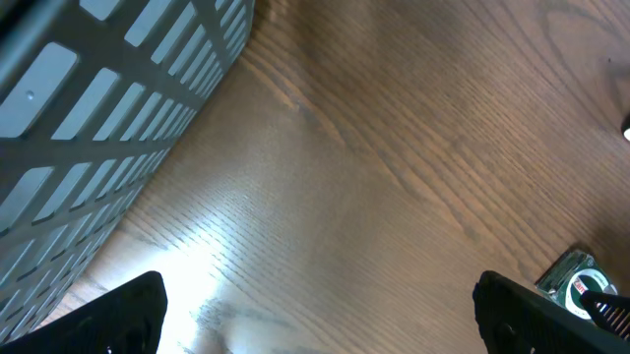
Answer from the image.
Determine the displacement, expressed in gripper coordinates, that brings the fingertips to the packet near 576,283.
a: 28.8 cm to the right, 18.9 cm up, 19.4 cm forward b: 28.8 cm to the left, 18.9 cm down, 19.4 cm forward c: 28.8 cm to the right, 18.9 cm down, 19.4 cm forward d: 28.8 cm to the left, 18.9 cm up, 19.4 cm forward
c
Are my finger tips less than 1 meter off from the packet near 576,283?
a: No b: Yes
b
